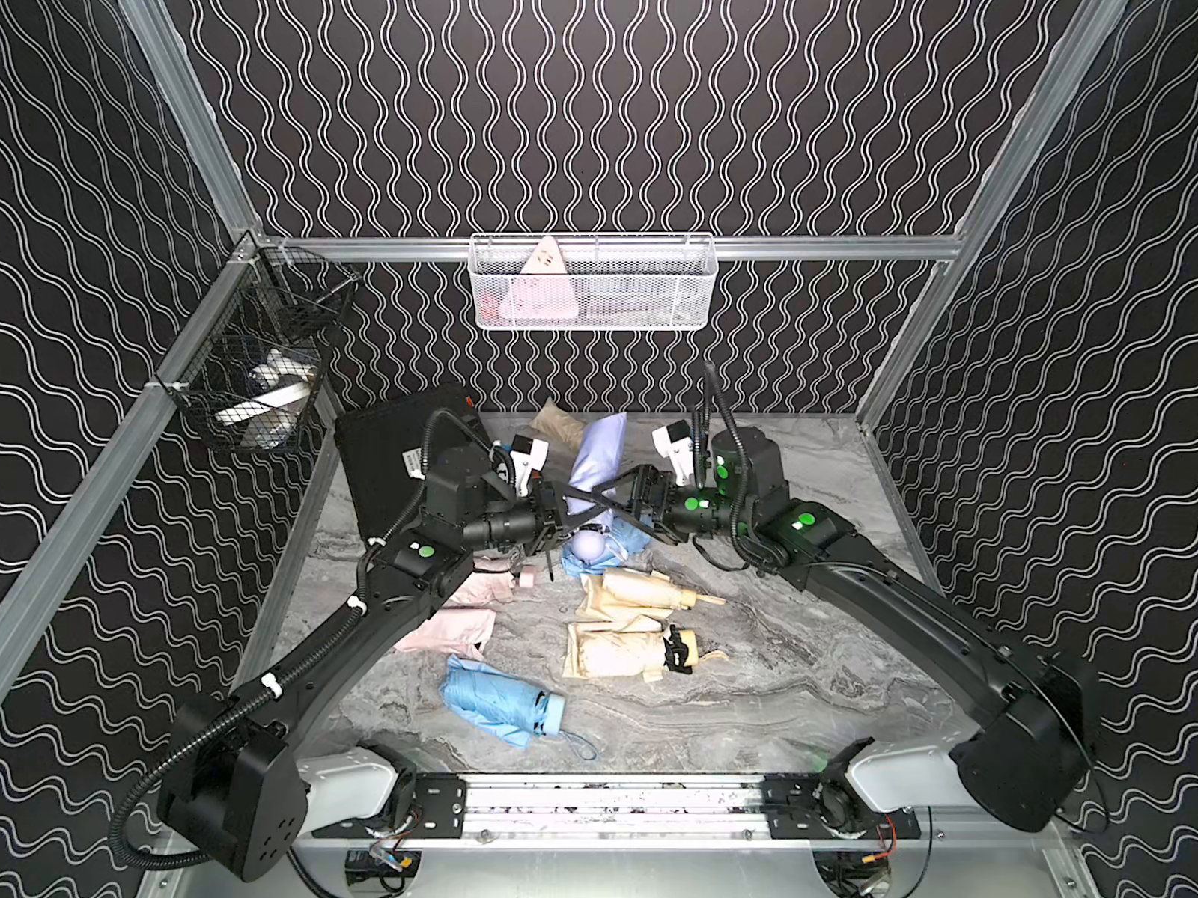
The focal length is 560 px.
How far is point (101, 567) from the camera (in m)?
0.640
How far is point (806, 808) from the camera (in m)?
0.755
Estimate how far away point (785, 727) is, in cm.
83.0
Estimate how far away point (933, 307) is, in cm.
102.9
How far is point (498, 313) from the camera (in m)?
0.924
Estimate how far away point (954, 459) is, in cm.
98.1
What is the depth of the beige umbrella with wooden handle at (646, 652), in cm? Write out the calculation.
Opposite edges: (646, 621), (646, 682)
True span ≈ 9.3 cm
Span in pixels = 682 − 621 = 61 px
Depth = focal length × true span / span in pixels = 560 × 9.3 / 61 = 85.4 cm
